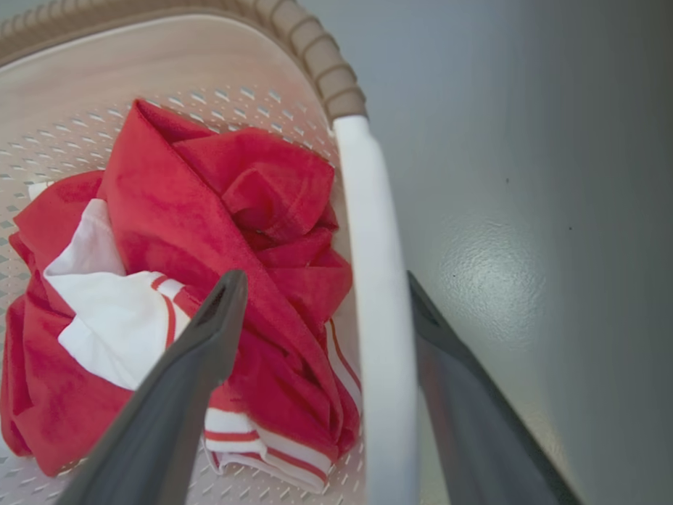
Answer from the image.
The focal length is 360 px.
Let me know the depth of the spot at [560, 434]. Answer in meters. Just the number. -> 0.207
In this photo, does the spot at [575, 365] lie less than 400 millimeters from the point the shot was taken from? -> yes
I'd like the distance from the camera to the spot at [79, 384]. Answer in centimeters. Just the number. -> 19.9
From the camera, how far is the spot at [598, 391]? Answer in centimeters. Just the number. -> 20.5
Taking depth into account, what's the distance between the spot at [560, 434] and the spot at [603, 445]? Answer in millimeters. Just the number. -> 23
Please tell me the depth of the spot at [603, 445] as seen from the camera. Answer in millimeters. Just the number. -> 204
